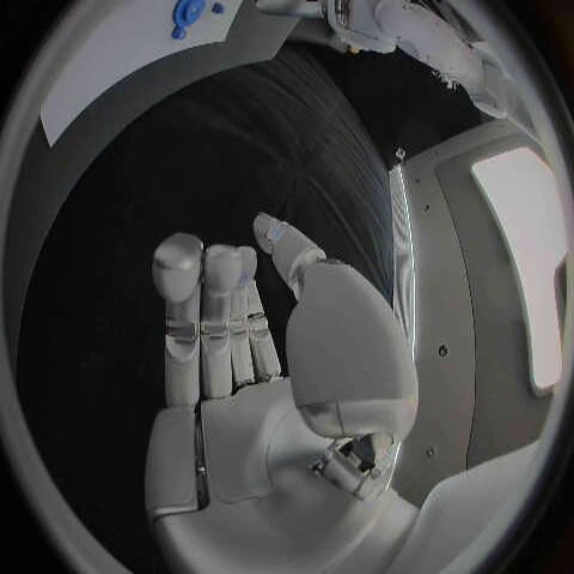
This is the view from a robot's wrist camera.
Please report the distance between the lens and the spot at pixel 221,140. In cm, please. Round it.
55

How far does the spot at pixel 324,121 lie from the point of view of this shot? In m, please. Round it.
1.07

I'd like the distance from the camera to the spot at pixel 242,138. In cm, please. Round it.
62

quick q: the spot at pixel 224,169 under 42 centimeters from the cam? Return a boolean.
False

